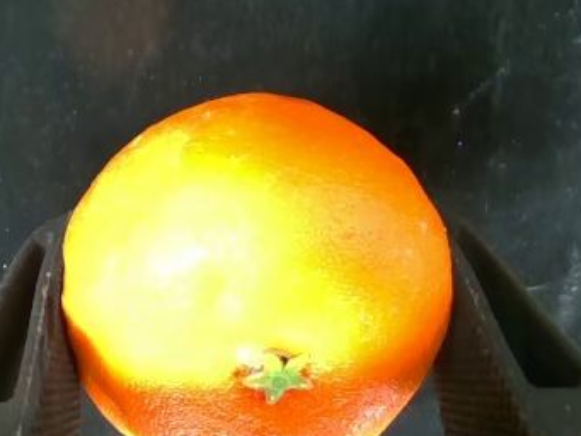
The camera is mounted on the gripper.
1. Looking at this photo, is point [331, 276] farther from the camera than point [454, 63]? (yes/no)
No
2. camera to point [363, 223] distance pls
[m]
About 0.081 meters
3. For this image, determine the depth of the orange at [251, 281]. [m]
About 0.075 meters
4. How far off is point [454, 63] from point [363, 223]? [m]
About 0.059 meters
5. distance the orange at [251, 281] and point [304, 283]
[m]
About 0.007 meters
